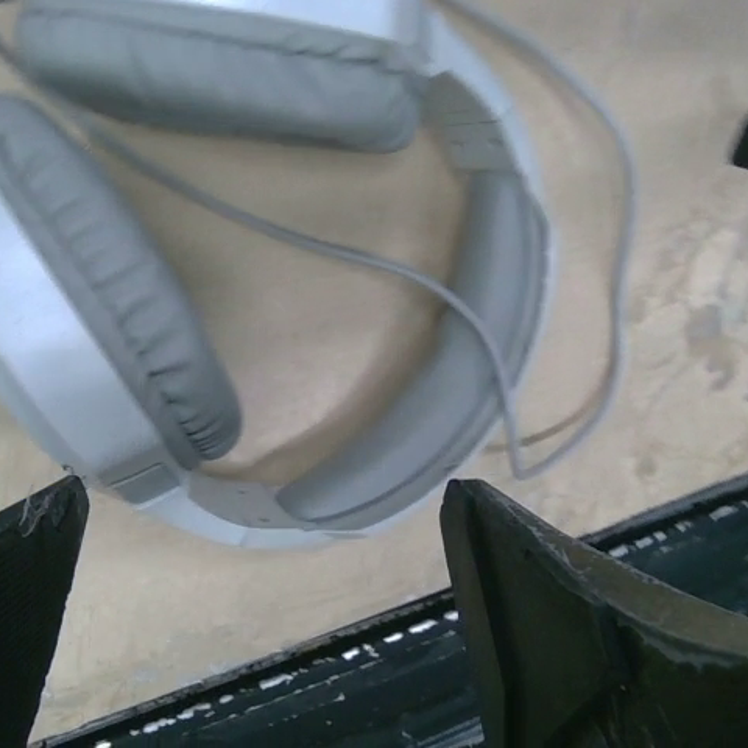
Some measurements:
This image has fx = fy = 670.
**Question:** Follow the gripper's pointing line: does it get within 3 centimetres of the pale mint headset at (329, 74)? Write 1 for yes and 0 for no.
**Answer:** 0

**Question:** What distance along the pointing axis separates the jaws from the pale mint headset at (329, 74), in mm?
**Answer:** About 84 millimetres.

